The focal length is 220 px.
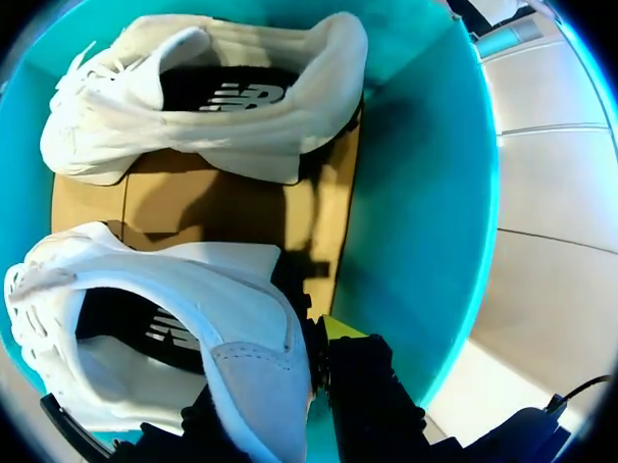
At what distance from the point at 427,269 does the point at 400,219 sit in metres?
0.037

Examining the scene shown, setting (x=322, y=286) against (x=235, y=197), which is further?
(x=322, y=286)

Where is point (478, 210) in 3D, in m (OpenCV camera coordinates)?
(0.068, -0.009, 0.067)

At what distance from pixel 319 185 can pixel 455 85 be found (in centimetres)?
13.4

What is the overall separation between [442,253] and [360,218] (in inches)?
3.52

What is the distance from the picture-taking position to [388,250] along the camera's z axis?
12.8 cm

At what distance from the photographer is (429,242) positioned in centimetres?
9.3

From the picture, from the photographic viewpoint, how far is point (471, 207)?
0.070m

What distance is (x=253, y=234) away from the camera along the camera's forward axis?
0.175 m

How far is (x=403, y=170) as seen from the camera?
120 mm

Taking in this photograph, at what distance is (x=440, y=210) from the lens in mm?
89

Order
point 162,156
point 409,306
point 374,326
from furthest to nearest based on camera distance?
point 162,156 → point 374,326 → point 409,306

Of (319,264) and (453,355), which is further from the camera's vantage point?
(319,264)

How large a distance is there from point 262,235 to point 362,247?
3.21 inches

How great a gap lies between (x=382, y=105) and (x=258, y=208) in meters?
0.133

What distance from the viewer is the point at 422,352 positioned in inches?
3.19

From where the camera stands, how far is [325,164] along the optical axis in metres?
0.182

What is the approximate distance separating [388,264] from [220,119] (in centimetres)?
12.0

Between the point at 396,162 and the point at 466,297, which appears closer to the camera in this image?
the point at 466,297

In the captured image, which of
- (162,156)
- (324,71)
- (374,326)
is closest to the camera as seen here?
(324,71)

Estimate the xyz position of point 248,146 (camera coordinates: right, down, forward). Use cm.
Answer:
(-3.3, -4.7, 10.8)

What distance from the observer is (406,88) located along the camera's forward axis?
113mm

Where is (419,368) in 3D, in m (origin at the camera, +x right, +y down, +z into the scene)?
(0.054, 0.066, 0.079)
